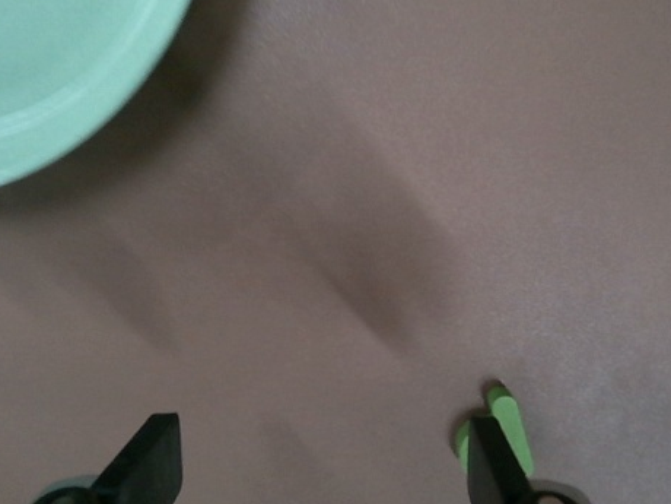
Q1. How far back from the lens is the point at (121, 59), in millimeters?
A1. About 169 mm.

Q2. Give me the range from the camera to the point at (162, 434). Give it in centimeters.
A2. Roughly 14.3 cm.

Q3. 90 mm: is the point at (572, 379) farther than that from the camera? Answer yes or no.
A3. Yes

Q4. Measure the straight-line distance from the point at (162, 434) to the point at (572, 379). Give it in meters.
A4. Roughly 0.138 m in a straight line.

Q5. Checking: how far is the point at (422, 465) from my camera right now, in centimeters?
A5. Depth: 20.8 cm.

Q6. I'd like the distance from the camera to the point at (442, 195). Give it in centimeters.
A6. The depth is 18.7 cm.

